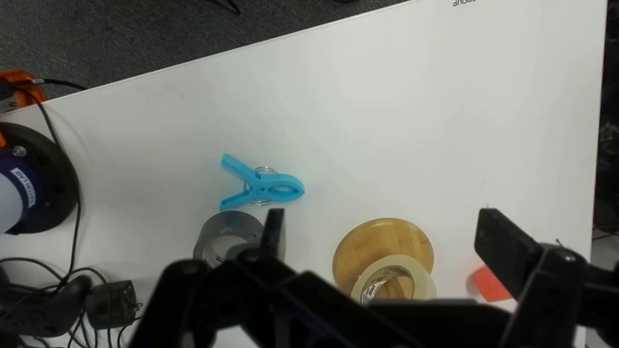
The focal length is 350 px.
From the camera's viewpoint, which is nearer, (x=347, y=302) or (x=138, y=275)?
(x=347, y=302)

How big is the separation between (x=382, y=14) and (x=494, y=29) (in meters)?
0.15

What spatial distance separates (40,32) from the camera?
1.11 meters

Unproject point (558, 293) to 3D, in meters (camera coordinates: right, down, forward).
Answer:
(0.063, 0.030, 0.090)

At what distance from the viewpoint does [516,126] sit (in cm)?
51.9

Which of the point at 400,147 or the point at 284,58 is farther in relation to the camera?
the point at 400,147

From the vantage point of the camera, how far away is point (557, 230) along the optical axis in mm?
601

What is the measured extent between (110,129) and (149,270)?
0.23m

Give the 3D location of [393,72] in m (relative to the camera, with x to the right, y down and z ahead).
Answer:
(0.110, -0.137, 0.473)

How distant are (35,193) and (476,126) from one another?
607 millimetres

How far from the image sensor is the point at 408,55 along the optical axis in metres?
0.47

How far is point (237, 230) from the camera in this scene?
492 mm

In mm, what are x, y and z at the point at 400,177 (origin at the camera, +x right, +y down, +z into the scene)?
(136, 5, 536)

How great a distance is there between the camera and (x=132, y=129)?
474 millimetres

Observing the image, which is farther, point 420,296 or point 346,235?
point 346,235

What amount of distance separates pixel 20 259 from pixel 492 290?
73.9 cm

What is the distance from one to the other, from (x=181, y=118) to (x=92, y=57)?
920 mm

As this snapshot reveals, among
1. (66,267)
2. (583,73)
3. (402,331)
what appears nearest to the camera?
(402,331)

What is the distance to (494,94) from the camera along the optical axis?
19.56 inches

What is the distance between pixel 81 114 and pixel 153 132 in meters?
0.09

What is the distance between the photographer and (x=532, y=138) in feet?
1.74

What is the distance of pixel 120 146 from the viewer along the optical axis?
18.95 inches

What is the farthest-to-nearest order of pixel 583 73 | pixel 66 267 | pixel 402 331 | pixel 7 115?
1. pixel 66 267
2. pixel 583 73
3. pixel 7 115
4. pixel 402 331
